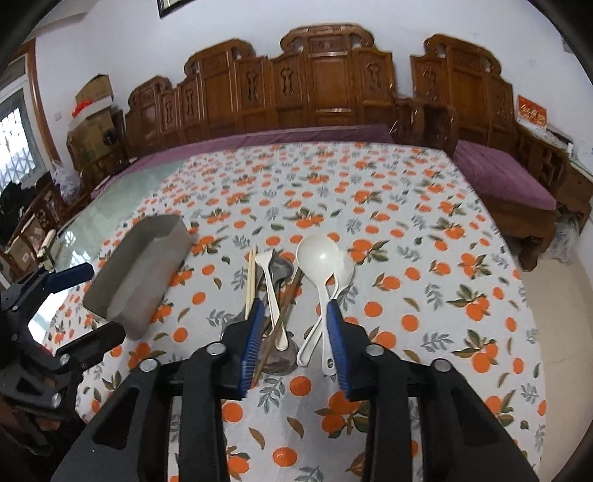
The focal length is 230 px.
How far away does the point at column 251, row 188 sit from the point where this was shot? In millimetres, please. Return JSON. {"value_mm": 473}
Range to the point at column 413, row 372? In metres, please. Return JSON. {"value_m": 0.067}
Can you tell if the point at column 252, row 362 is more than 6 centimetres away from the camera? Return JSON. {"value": true}
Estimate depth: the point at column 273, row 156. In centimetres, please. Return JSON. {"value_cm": 59.0}
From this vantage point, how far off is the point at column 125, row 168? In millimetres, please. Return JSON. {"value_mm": 1391}
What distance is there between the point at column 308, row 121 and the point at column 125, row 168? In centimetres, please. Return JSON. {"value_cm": 148.6}
